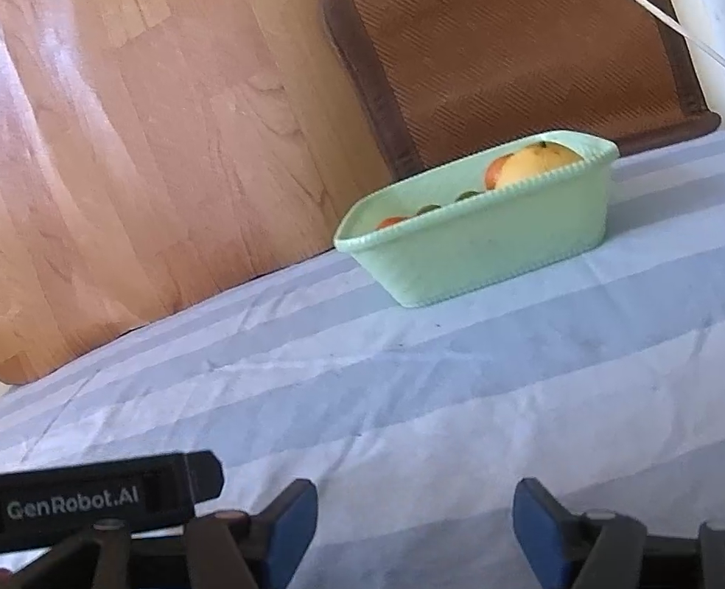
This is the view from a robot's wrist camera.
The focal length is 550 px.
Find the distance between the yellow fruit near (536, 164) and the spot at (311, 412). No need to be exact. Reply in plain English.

The spot at (311, 412) lies at a distance from the yellow fruit near (536, 164) of about 18 cm.

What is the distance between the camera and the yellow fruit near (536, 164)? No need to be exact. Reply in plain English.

The distance between the lens and the yellow fruit near (536, 164) is 29 cm.

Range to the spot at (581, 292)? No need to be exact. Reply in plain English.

The spot at (581, 292) appears at a camera distance of 25 cm.

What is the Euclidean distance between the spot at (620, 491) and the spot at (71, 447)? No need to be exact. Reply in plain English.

The real-world distance between the spot at (620, 491) and the spot at (71, 447) is approximately 38 cm.

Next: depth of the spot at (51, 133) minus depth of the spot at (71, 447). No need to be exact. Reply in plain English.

The depth of the spot at (51, 133) exceeds that of the spot at (71, 447) by 25 cm.

